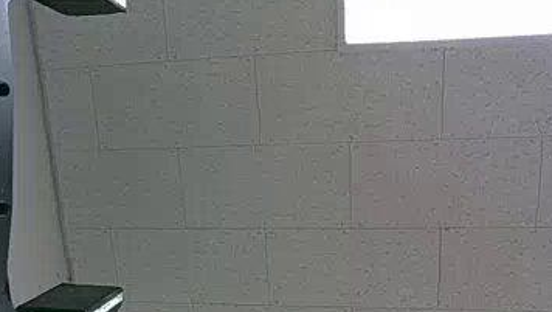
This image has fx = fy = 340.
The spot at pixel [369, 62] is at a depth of one hundred five centimetres.
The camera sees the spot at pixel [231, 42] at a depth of one hundred ten centimetres.
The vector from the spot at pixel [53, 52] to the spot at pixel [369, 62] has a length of one hundred ten centimetres.
